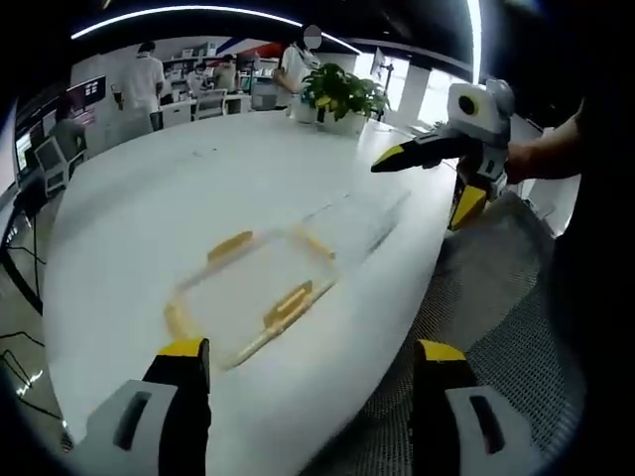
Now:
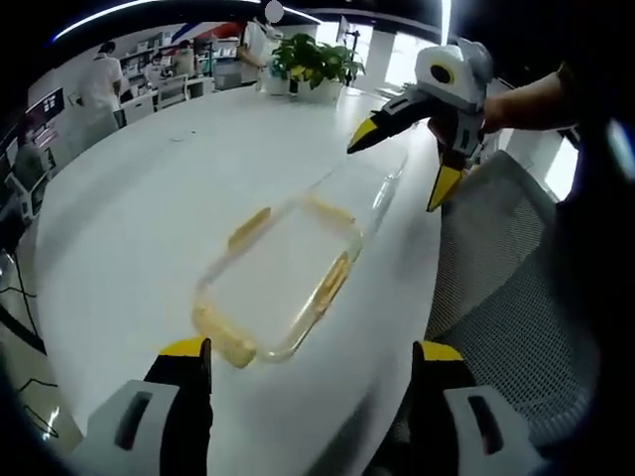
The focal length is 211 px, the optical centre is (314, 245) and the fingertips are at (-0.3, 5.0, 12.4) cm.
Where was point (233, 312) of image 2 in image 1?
[199, 317]
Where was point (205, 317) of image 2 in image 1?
[174, 316]
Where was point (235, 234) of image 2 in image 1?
[214, 250]
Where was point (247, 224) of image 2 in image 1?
[226, 243]
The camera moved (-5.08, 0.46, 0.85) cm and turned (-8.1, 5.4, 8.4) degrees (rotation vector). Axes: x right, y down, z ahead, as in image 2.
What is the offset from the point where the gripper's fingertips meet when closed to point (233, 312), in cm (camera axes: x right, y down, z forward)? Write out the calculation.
Same point in image 1: (199, 317)
Lens distortion: too large to triangulate
Estimated depth ≈ 17.0 cm
Right of the camera ≈ -7.1 cm
Down from the camera ≈ 5.9 cm
Offset = (right, down, depth) - fingertips = (-7.1, 5.9, 17.0) - (-0.3, 5.0, 12.4) = (-6.8, 0.9, 4.6) cm
If I closed now, would that point be between the fingertips? no
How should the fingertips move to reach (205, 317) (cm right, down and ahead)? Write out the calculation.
Same point in image 1: (174, 316)
Lens distortion: too large to triangulate
Estimated depth ≈ 15.0 cm
Right of the camera ≈ -8.9 cm
Down from the camera ≈ 5.9 cm
Offset = (right, down, depth) - fingertips = (-8.9, 5.9, 15.0) - (-0.3, 5.0, 12.4) = (-8.6, 0.9, 2.6) cm
If I closed now, would that point be between the fingertips? no
